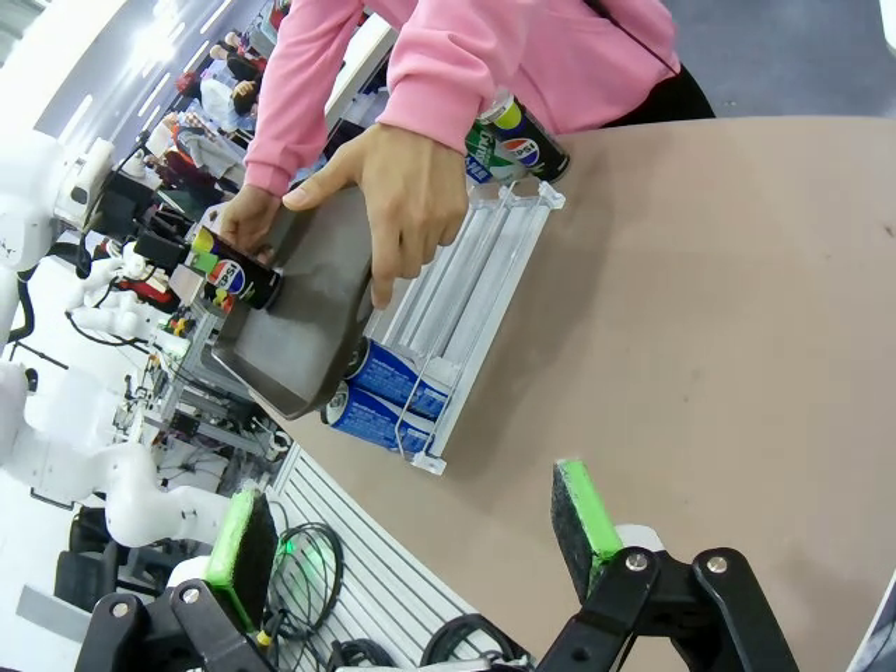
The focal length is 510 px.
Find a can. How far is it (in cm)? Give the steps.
Position in the image: (381, 371)
Opposite edges: (388, 400), (408, 360)
Apparent size = sqrt((408 - 388)^2 + (400 - 360)^2) = 45 px
True size ≈ 4.9 cm
Distance = focal length * true size / apparent size = 510 * 4.9 / 45 = 55.5 cm
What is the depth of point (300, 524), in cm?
100.0
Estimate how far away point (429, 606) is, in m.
0.692
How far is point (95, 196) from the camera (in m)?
0.459
